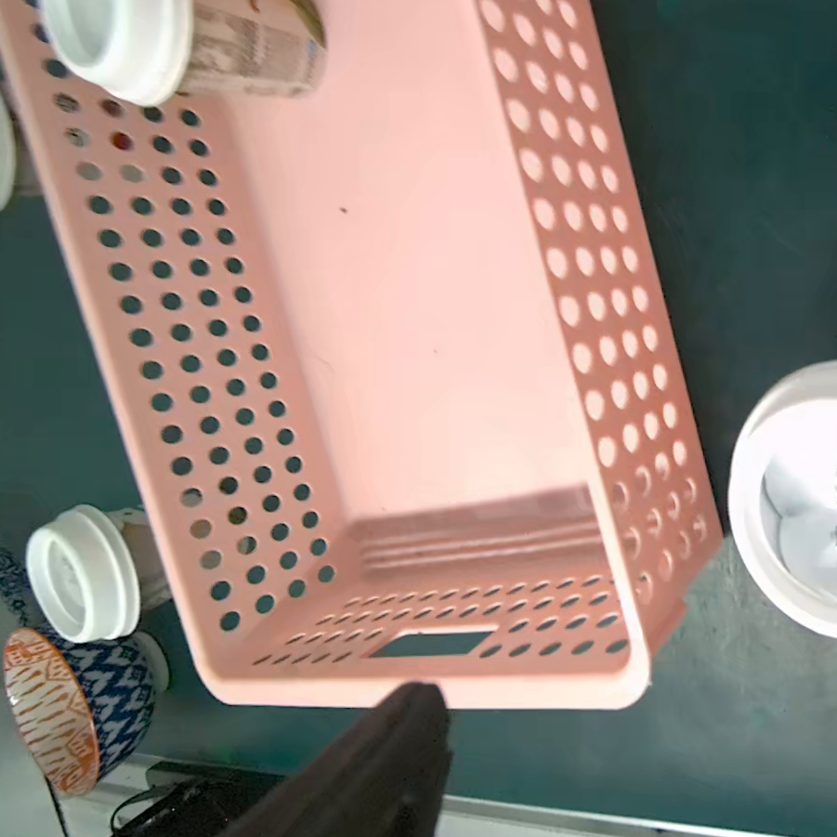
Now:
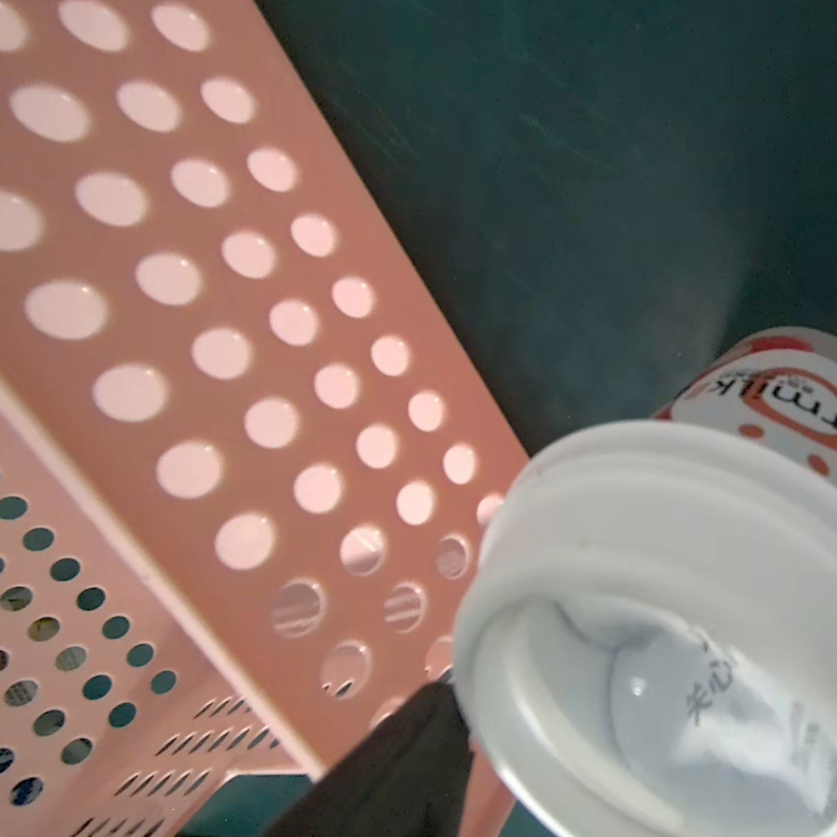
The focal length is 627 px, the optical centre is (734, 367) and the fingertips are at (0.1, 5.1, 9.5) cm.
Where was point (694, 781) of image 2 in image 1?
[829, 576]
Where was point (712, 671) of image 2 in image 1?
out of view
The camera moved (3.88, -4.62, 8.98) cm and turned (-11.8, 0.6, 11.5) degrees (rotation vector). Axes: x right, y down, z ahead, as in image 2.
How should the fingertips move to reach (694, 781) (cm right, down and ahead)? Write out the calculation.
Match in image 1: (829, 576)
Lens distortion: small
With the camera's turn undone = (829, 576) rotated by (11.8, -0.6, -11.5) degrees = (844, 419)
Parallax in y = 419 - 781 = -362 px
Pixels from centre = 419 - 367 = 52 px
Depth = (focal length × move down - pixels from centre × move ahead) / parallax = (627 × (-4.62) - 52 × 8.98) / (-362) = (-2896.74 - 466.96) / (-362) = -3363.7 / (-362) = 9.3 cm
Right of the camera ≈ -0.6 cm
Down from the camera ≈ 5.7 cm
Offset = (right, down, depth) - fingertips = (-0.6, 5.7, 9.3) - (0.1, 5.1, 9.5) = (-0.7, 0.6, -0.2) cm
Between the fingers? yes
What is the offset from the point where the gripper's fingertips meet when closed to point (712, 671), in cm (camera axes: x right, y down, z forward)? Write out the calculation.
Match in image 1: out of view, so can't triangulate
Estimated depth ≈ 8.3 cm
Right of the camera ≈ -0.3 cm
Down from the camera ≈ 3.7 cm
Offset = (right, down, depth) - fingertips = (-0.3, 3.7, 8.3) - (0.1, 5.1, 9.5) = (-0.4, -1.4, -1.2) cm
Between the fingers? maybe
